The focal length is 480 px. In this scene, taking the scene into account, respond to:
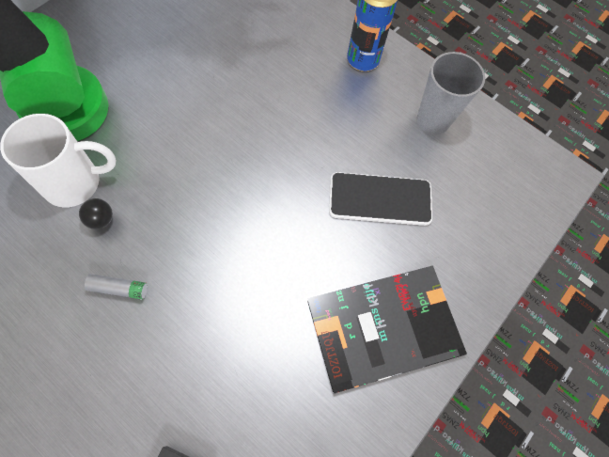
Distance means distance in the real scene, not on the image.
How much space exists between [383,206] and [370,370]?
8.61 inches

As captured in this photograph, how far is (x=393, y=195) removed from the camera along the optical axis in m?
0.66

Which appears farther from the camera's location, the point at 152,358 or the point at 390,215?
the point at 390,215

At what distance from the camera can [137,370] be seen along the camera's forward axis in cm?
56.5

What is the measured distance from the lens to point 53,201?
0.62 meters

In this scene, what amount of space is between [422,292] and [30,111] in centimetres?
54.8

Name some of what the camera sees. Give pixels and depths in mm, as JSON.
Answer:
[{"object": "ball", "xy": [95, 213], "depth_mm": 596}, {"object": "phone", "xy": [381, 198], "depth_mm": 659}, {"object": "book", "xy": [384, 328], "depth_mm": 591}, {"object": "cup", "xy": [454, 80], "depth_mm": 675}]

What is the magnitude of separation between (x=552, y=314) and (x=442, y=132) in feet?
3.69

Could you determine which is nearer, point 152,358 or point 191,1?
point 152,358

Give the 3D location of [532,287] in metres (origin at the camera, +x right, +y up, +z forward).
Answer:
(0.763, -0.197, 1.587)

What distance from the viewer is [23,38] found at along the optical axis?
1.765 ft

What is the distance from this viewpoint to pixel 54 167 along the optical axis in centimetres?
55.4

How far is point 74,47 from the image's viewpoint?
2.412ft

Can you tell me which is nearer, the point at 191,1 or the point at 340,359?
the point at 340,359

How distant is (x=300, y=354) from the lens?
583mm

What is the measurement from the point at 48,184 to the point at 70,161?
0.04 metres

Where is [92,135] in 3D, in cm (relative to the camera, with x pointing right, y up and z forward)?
(-30.0, 13.1, 67.9)

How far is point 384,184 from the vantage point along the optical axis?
0.67 metres
